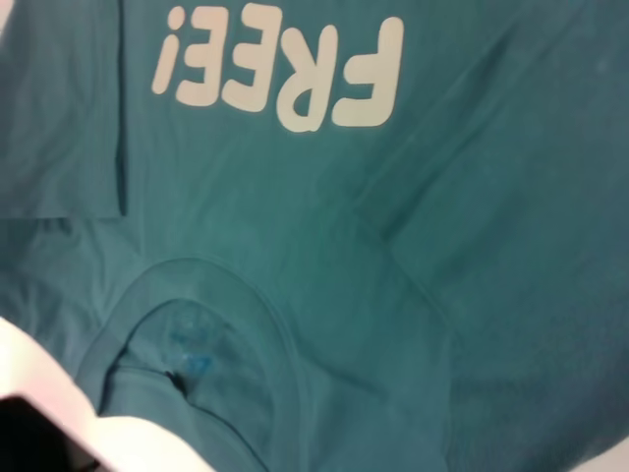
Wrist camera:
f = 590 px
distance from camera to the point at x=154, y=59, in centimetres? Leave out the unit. 36.6
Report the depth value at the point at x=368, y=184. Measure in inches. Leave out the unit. 10.7
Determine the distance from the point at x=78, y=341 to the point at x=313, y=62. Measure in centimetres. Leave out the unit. 24.5
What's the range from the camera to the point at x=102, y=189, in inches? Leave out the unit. 15.3
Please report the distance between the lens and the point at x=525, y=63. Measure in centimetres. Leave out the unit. 23.1
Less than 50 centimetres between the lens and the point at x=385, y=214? Yep
